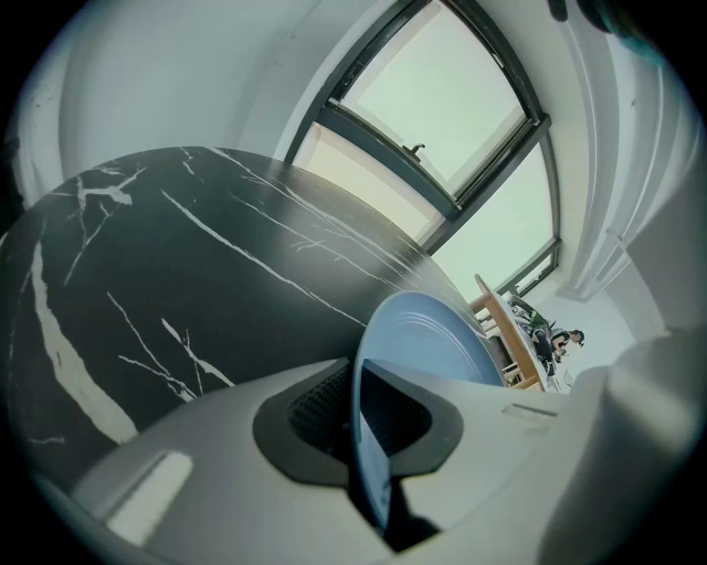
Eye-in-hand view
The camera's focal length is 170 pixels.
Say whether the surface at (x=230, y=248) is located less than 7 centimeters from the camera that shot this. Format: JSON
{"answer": false}

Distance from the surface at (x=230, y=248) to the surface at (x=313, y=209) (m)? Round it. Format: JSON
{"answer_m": 0.16}

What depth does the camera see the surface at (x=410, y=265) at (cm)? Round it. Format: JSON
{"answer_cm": 33}

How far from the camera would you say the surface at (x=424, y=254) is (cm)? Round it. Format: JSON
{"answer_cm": 46}

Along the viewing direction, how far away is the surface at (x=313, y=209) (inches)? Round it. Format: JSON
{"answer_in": 10}

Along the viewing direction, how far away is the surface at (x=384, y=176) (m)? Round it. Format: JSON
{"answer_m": 0.71}

